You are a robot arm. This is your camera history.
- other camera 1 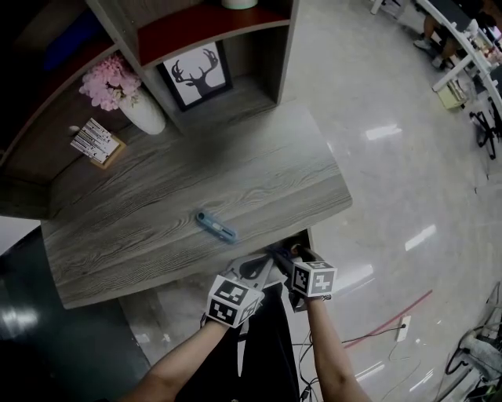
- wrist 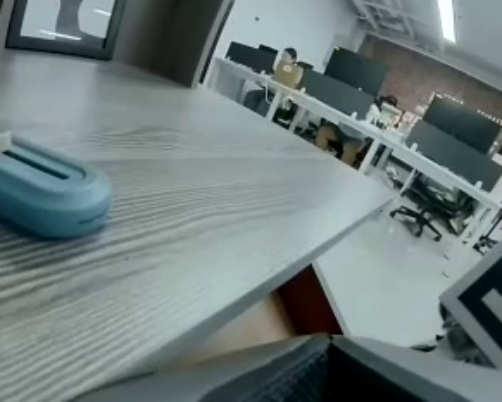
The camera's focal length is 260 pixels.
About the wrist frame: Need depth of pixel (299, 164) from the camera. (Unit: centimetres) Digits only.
23
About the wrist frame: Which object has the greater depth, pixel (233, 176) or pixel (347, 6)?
pixel (347, 6)
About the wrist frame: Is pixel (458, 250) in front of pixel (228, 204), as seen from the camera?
no
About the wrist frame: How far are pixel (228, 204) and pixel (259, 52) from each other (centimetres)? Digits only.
321
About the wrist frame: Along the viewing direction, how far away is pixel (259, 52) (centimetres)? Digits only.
284
